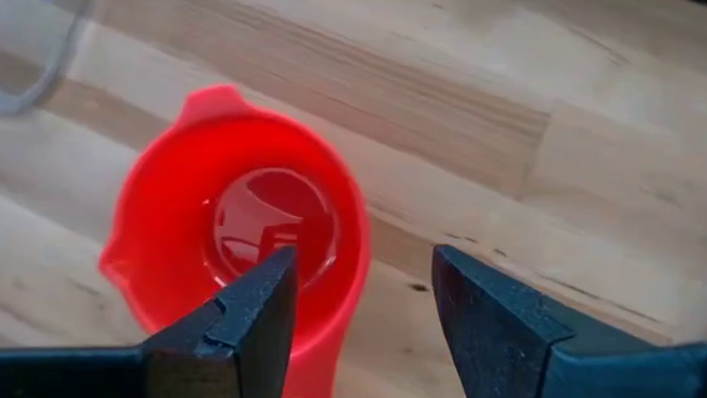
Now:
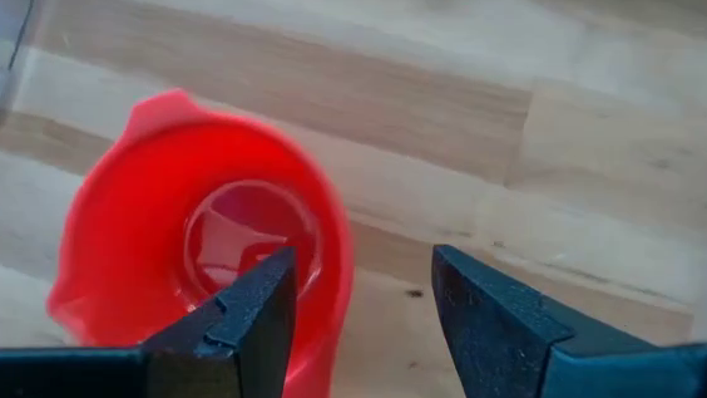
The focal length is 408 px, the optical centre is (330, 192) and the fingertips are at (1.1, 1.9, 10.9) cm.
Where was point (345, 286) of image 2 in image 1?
[360, 274]
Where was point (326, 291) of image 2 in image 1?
[340, 279]
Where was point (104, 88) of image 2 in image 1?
[154, 66]
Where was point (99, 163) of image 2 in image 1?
[152, 143]
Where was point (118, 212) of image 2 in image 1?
[164, 187]
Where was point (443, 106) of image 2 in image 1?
[466, 118]
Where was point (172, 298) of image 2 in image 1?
[201, 267]
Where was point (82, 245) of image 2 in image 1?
[132, 214]
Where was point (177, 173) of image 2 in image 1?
[217, 157]
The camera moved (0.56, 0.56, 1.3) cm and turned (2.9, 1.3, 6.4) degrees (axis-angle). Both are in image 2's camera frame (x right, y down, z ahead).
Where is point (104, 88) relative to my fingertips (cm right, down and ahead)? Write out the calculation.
Same point in image 1: (154, 66)
Lens distortion: small
With the camera's turn undone = (154, 66) rotated by (-2.9, -1.3, -6.4) degrees = (133, 108)
Disparity in x = 133 - 104 = 29 px
Pixels from centre = 133 - 330 = -197 px
Depth = (focal length * move right - pixels from centre * move ahead) / disparity = (408 * 0.56 - (-197) * 1.3) / 29 = (228.48 - (-256.1)) / 29 = 484.58 / 29 = 16.7 cm
Right of the camera ~ -9.4 cm
Down from the camera ~ -4.3 cm
Offset = (right, down, depth) - fingertips = (-9.4, -4.3, 16.7) - (1.1, 1.9, 10.9) = (-10.5, -6.2, 5.8) cm
Between the fingers? no
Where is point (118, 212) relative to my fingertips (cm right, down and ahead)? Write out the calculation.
Same point in image 1: (164, 187)
Lens distortion: small
With the camera's turn undone = (164, 187) rotated by (-2.9, -1.3, -6.4) degrees = (154, 227)
Disparity in x = 154 - 118 = 36 px
Pixels from centre = 154 - 330 = -176 px
Depth = (focal length * move right - pixels from centre * move ahead) / disparity = (408 * 0.56 - (-176) * 1.3) / 36 = (228.48 - (-228.8)) / 36 = 457.28 / 36 = 12.7 cm
Right of the camera = (x - centre x) * depth / focal length = (118 - 330) * 12.7 / 408 = -6.6 cm
Down from the camera = (y - centre y) * depth / focal length = (212 - 192) * 12.7 / 408 = 0.6 cm
Offset = (right, down, depth) - fingertips = (-6.6, 0.6, 12.7) - (1.1, 1.9, 10.9) = (-7.7, -1.3, 1.8) cm
Between the fingers? no
